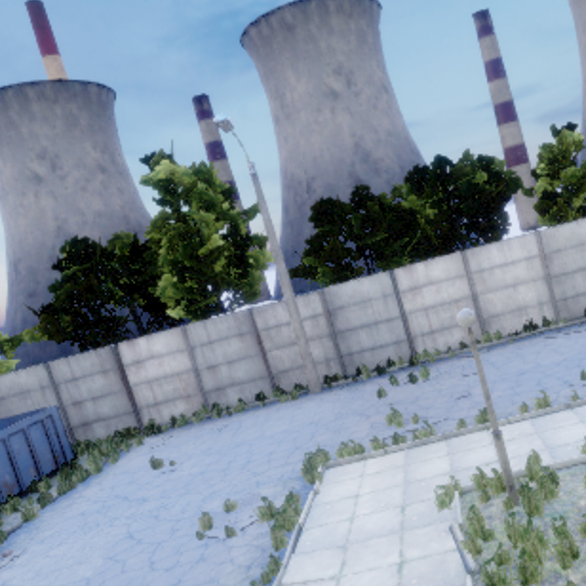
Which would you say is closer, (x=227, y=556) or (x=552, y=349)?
(x=227, y=556)

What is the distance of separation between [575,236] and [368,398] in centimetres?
1016

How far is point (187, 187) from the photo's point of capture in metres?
26.1

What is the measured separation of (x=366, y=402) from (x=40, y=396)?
14.5 meters

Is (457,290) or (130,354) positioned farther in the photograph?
(130,354)

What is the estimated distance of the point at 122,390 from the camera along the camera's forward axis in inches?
1034

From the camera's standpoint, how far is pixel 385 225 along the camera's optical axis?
25.3m

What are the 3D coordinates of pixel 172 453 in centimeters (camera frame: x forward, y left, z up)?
(2098, 379, -533)

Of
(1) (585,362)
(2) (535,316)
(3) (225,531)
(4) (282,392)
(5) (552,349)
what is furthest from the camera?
(4) (282,392)

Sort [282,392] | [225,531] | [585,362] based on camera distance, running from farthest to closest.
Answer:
[282,392] → [585,362] → [225,531]

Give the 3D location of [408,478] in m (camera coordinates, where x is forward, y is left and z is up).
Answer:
(12.48, -2.47, -3.90)

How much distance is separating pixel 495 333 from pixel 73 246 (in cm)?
2039

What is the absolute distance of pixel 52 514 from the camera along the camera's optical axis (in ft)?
60.0

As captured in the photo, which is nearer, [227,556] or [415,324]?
[227,556]

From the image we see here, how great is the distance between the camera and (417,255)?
1065 inches

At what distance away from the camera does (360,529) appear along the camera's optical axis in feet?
35.8

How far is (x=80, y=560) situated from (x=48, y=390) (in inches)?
550

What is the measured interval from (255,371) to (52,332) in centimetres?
1205

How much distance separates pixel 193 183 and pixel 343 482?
53.3 ft

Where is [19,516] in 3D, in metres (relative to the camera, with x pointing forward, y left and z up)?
(19.16, 7.68, -6.51)

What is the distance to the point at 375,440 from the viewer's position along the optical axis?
50.4ft

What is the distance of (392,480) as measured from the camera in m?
12.7

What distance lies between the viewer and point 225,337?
25.2 metres
